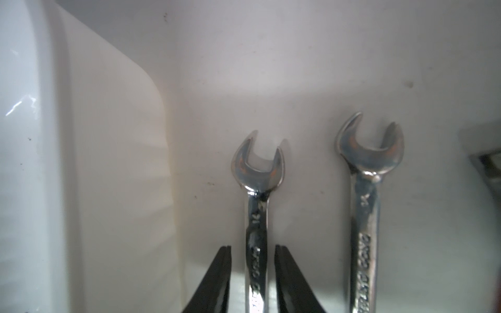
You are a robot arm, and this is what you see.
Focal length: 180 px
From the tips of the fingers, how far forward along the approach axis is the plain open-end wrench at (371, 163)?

0.5in

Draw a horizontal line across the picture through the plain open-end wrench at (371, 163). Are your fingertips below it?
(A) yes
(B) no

A

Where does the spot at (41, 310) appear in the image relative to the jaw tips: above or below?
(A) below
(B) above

A

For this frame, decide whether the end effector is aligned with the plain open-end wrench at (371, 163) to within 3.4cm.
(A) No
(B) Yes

A

